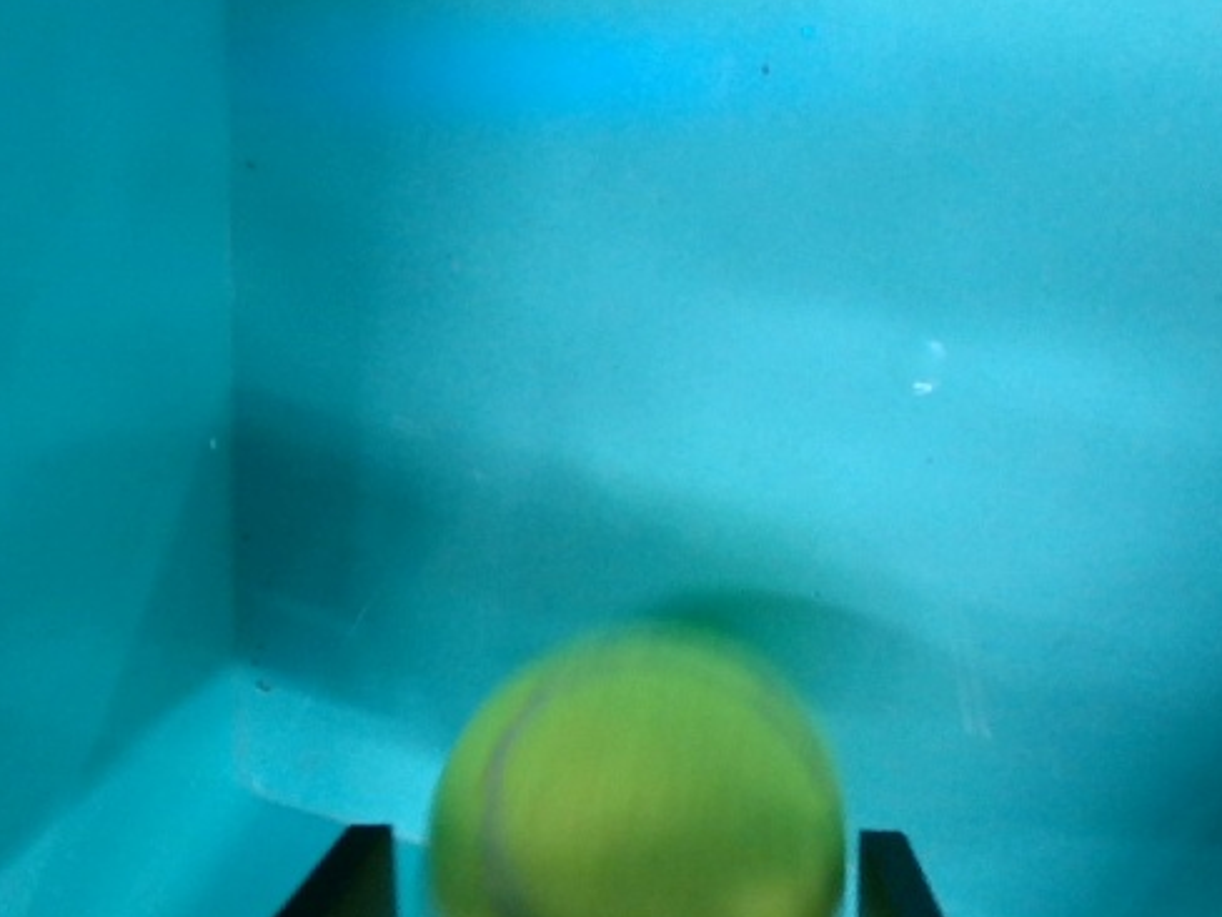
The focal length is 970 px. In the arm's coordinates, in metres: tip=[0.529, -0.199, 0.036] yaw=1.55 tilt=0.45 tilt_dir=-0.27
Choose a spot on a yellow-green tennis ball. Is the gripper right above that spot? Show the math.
Yellow-green tennis ball: at (637, 835)
Where the gripper would land: (661, 720)
Offset right in the picture ~ 0.004 m
Offset up in the picture ~ 0.029 m, after correcting for the viewing angle (in raw pixels, the point is below the landing spot)
Picture right, in the arm's axes = (cos(yaw), sin(yaw)) = (cos(1.55), sin(1.55)) = (0.021, 1.000)
Picture up, in the arm's axes = (-sin(yaw), cos(yaw)) = (-1.000, 0.021)
Move = offset right * picture right + offset up * picture up = 0.004 * (0.021, 1.000) + 0.029 * (-1.000, 0.021) = (-0.029, 0.005) m
Target = tip + move = (0.529, -0.199) + (-0.029, 0.005) = (0.500, -0.194) m
Length of the move = sqrt((-0.029)**2 + 0.005**2) = 0.029 m
Lined up (within 0.02 m)? 0.029 >= 0.02, so no
